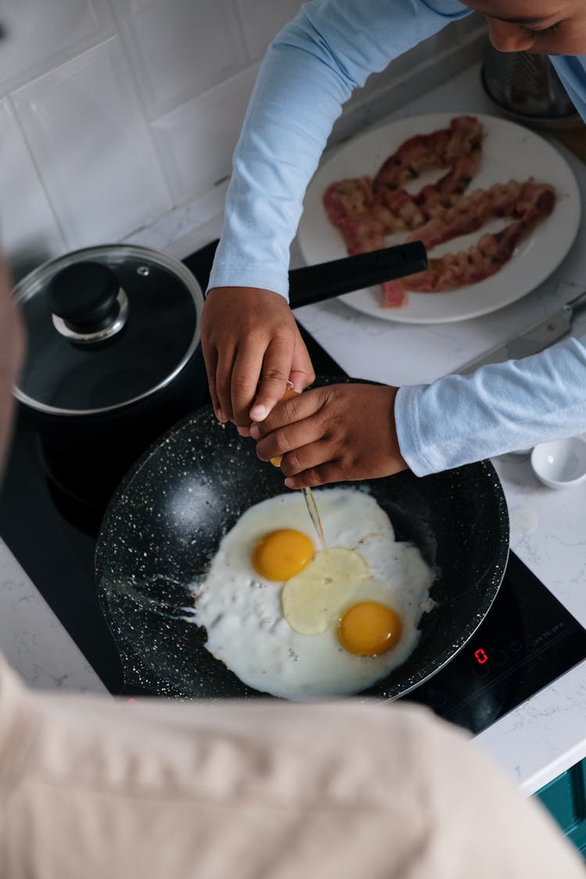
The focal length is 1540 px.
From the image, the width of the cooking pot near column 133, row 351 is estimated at 146 mm.
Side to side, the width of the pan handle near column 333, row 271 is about 26 mm.
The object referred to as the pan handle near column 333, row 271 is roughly 169 mm long.
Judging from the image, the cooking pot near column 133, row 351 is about 321 mm long.
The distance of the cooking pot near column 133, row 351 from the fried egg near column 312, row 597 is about 233 mm.
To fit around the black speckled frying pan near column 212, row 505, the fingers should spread 293 mm.
